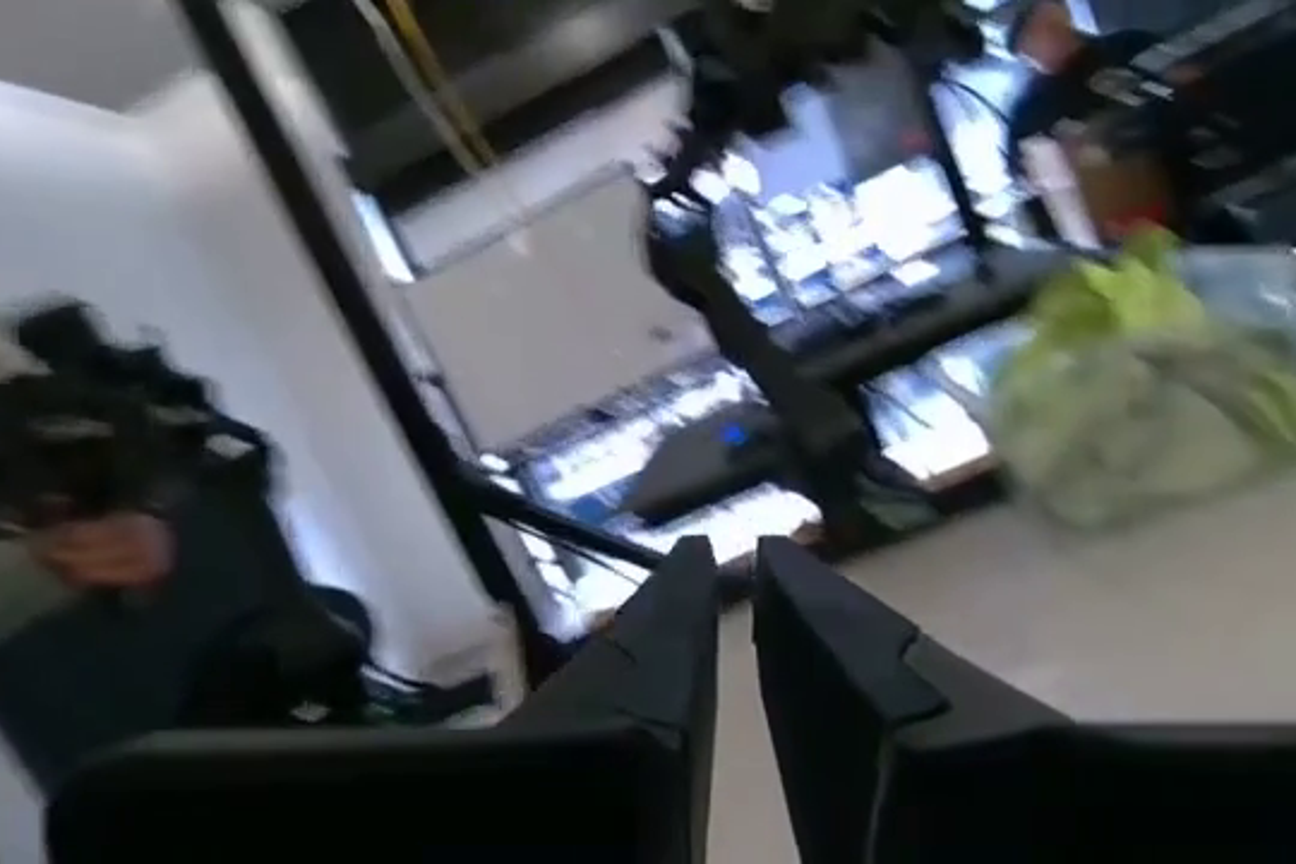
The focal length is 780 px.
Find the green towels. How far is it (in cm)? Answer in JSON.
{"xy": [1146, 382], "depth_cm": 58.4}
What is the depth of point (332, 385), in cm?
382.6
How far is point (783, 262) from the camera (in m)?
3.443
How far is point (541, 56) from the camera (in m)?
3.611
